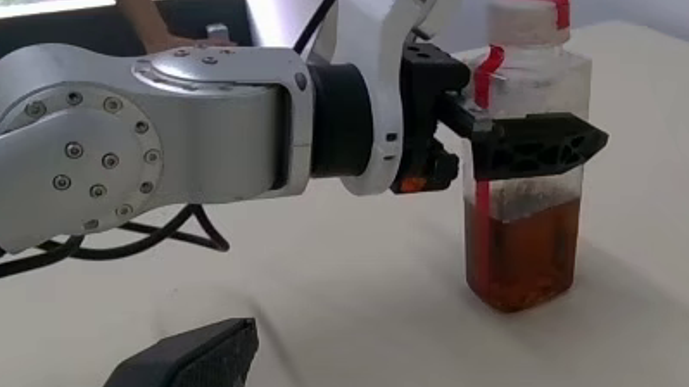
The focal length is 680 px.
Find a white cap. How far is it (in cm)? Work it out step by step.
Location: (524, 16)
Opposite edges: (487, 18), (568, 18)
Size in pixels = 568 - 487 = 81 px
Physical size ≈ 3.6 cm
Distance = focal length * physical size / size in pixels = 680 * 3.6 / 81 = 30.2 cm
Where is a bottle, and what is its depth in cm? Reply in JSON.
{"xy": [520, 222], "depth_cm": 33.8}
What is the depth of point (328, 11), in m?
0.301
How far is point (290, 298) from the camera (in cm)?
38.9
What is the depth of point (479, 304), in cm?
37.8
